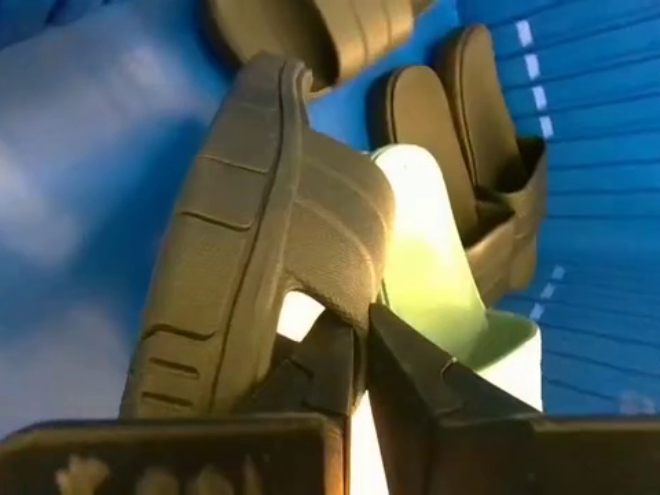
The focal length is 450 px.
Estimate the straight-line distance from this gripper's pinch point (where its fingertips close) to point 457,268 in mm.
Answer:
219

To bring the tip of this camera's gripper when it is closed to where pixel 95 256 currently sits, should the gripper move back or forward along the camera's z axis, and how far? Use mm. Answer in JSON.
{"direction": "forward", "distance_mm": 129}

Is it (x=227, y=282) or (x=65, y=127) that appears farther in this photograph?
(x=65, y=127)

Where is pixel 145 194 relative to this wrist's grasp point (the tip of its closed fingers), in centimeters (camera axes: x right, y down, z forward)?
(-11.4, -4.8, 14.4)

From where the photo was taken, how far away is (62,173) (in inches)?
8.90

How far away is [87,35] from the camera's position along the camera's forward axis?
229mm

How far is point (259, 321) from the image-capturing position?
8.6cm

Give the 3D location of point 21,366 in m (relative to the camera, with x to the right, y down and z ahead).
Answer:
(-0.152, 0.059, 0.219)

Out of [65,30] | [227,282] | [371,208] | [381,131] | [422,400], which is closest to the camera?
[422,400]

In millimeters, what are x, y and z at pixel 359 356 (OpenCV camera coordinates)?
(6, 23, 93)

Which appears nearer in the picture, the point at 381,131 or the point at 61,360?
the point at 61,360

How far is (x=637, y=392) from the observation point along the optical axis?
35.2 cm

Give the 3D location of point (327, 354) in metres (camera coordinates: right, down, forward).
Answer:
(0.000, 0.018, 0.078)

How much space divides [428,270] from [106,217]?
0.645 feet

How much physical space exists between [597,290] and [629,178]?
115 millimetres

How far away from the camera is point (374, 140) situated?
1.183 ft

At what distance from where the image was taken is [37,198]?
0.22 m

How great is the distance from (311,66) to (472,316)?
201 millimetres

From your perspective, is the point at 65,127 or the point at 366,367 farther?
the point at 65,127

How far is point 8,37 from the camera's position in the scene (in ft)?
0.66

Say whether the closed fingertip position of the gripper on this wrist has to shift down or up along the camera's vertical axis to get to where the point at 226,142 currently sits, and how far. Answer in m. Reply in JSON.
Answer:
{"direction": "up", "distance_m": 0.043}

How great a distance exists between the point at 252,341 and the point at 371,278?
0.03 m

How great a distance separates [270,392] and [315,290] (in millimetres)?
31

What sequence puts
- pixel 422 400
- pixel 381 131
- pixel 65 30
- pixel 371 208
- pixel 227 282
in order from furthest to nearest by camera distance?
1. pixel 381 131
2. pixel 65 30
3. pixel 371 208
4. pixel 227 282
5. pixel 422 400

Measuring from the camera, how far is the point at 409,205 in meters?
0.29

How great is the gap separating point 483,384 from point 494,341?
0.24 m

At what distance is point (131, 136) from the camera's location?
24.6cm
